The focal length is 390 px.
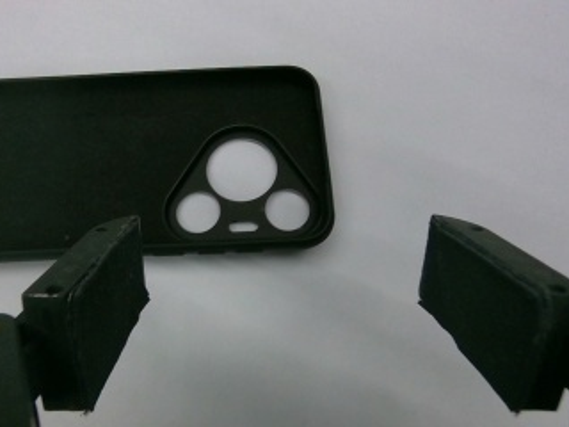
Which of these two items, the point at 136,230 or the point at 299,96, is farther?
the point at 299,96

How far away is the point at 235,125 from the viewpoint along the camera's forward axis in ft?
0.539

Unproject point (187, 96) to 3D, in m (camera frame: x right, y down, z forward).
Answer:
(-0.043, -0.051, 0.167)

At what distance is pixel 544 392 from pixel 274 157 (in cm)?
11.9

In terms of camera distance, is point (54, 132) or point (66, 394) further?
point (54, 132)

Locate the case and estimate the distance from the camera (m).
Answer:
(79,161), 0.153 m

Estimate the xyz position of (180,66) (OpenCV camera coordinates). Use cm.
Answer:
(-4.8, -6.7, 17.3)

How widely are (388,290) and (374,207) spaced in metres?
0.034

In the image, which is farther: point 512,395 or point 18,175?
point 18,175

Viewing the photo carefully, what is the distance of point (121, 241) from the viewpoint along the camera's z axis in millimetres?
80

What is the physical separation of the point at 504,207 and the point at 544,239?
1.9 cm

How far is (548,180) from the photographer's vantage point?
0.563 feet

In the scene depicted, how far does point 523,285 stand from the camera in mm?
69

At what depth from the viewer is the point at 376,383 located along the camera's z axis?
5.52 inches

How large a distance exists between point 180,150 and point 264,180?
3.7 centimetres

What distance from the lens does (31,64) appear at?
167mm

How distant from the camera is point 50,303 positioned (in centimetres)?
5.9

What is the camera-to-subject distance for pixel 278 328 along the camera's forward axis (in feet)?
0.468
